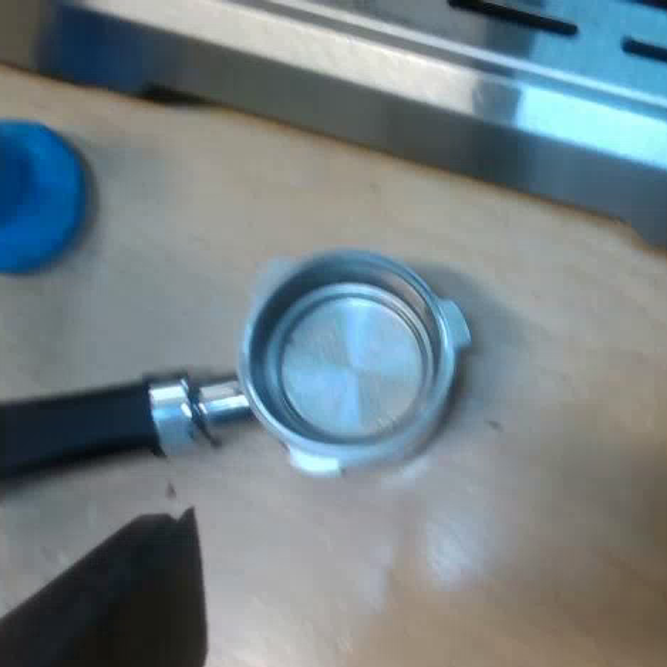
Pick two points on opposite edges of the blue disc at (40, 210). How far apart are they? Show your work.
Actual span ~ 4.6 cm
Opposite edges: (40, 125), (40, 266)
Span in pixels = 266 - 125 = 141 px
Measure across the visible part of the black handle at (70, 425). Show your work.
Actual span ~ 1.9 cm
Opposite edges: (65, 395), (76, 460)
Span in pixels = sqrt((76 - 65)**2 + (460 - 395)**2) = 66 px
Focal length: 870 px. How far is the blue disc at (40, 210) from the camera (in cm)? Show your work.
Depth = focal length * actual span / span in pixels = 870 * 4.6 / 141 = 28.4 cm
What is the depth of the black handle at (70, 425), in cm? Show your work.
Depth = focal length * actual span / span in pixels = 870 * 1.9 / 66 = 25.0 cm
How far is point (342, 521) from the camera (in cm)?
26.2
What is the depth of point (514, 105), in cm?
22.8
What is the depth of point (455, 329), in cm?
24.7
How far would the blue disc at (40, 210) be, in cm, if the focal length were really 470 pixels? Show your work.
Depth = focal length * actual span / span in pixels = 470 * 4.6 / 141 = 15.3 cm
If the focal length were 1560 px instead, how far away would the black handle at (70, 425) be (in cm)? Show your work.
Depth = focal length * actual span / span in pixels = 1560 * 1.9 / 66 = 44.9 cm
